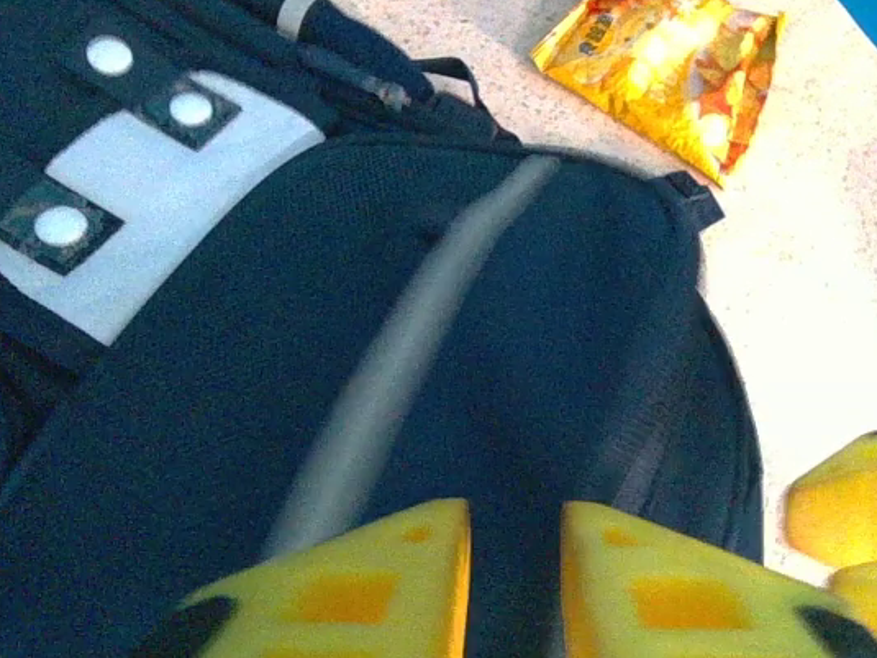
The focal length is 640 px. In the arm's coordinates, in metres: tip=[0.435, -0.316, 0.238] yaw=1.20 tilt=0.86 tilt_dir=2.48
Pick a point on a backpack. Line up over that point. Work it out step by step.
Backpack: pixel (176, 409)
Where the gripper would land: (363, 528)
Offset right in the image ~ -0.066 m
Offset up in the image ~ 0.031 m
Image right, in the arm's axes = (cos(yaw), sin(yaw)) = (cos(1.20), sin(1.20)) = (0.362, 0.932)
Image up, in the arm's axes = (-sin(yaw), cos(yaw)) = (-0.932, 0.362)
Move = offset right * image right + offset up * image up = -0.066 * (0.362, 0.932) + 0.031 * (-0.932, 0.362) = (-0.053, -0.050) m
New position = tip + move = (0.435, -0.316) + (-0.053, -0.050) = (0.382, -0.366) m
Distance to move = sqrt((-0.053)**2 + (-0.050)**2) = 0.073 m
Lined up before moving (within 0.02 m)? 0.073 >= 0.02, so no
